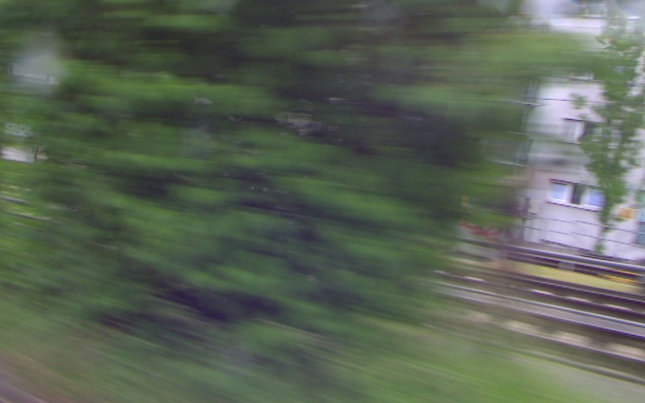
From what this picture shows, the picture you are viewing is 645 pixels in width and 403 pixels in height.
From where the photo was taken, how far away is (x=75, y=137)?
419 cm

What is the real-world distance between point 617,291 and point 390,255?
10.5 meters

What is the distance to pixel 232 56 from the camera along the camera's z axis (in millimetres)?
3903

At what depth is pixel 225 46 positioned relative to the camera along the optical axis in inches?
141

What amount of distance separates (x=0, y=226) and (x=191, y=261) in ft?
10.0

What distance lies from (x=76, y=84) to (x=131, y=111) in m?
0.43

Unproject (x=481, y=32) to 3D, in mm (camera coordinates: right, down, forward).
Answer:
(715, -732, 2830)

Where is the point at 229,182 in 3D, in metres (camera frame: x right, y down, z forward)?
(-0.60, -0.12, 4.14)

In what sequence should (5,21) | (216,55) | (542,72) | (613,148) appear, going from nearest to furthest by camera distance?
(542,72) < (216,55) < (5,21) < (613,148)

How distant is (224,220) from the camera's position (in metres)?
3.85

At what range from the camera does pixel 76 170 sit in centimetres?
419

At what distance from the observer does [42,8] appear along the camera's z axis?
13.1 ft

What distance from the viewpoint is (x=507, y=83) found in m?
2.57

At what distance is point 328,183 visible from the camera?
3.60 meters

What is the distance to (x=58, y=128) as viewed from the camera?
4312 millimetres

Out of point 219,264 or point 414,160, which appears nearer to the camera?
point 414,160

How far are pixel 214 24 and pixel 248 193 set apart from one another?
930 mm

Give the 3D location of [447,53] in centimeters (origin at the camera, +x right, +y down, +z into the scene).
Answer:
(62, -70, 312)

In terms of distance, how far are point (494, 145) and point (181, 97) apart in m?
1.78

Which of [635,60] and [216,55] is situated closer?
[635,60]

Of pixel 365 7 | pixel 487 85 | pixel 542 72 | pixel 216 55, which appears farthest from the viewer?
pixel 216 55

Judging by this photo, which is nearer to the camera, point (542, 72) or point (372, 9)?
point (542, 72)

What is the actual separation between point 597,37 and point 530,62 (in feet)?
1.85
